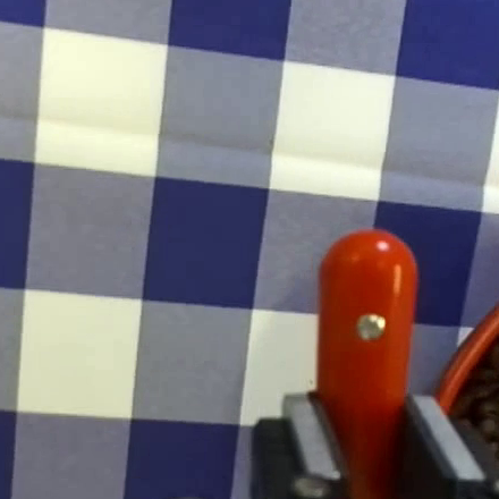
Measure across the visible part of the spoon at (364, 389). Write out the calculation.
True span ≈ 1.7 cm
Edge pixels: (315, 388), (406, 391)
Apparent span = √((406 − 315)² + (391 − 388)²) = 91 px
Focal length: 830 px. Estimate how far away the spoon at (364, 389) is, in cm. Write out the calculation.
Depth = focal length × true span / apparent span = 830 × 1.7 / 91 = 15.5 cm
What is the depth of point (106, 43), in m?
0.279
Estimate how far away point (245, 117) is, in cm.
29.0
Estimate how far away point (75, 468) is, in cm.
30.4
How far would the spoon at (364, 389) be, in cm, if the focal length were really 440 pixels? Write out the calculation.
Depth = focal length × true span / apparent span = 440 × 1.7 / 91 = 8.2 cm
